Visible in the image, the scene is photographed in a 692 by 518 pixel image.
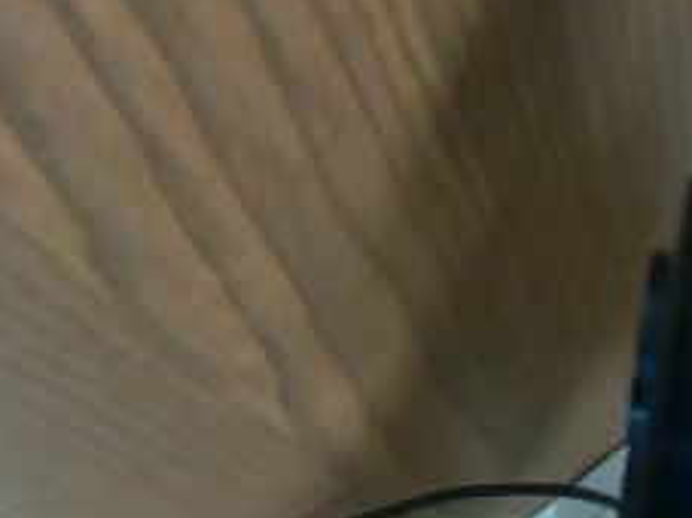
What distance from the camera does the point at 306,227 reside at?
0.245 m

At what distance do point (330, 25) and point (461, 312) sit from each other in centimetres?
12.6

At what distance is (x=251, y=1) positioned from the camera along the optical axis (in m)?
0.194

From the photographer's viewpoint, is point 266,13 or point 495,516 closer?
point 266,13

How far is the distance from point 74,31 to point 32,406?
0.323ft

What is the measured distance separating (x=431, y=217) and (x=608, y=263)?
0.095 meters

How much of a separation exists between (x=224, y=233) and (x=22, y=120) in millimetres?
56

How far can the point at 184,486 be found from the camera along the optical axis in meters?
0.298

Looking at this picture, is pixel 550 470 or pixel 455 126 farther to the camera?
pixel 550 470

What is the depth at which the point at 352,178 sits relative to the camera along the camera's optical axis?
0.241 meters

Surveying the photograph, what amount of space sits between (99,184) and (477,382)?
0.584ft

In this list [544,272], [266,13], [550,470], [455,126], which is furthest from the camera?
[550,470]

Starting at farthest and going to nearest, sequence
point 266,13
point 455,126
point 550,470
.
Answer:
point 550,470
point 455,126
point 266,13

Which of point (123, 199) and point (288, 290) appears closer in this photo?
point (123, 199)

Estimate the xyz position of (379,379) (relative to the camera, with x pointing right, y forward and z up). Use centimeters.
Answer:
(1.1, 31.2, -3.8)

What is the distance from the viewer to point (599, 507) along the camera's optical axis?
0.460 metres

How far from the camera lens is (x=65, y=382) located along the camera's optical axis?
24.3 centimetres

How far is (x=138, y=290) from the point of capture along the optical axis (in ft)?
0.766

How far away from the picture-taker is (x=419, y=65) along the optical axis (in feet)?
0.743

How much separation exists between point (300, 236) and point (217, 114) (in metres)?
0.046

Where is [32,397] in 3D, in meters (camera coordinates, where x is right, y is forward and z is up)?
(-0.071, 0.240, -0.032)

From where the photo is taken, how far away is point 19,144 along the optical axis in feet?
0.630

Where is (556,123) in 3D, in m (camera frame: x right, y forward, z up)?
(0.057, 0.267, 0.037)
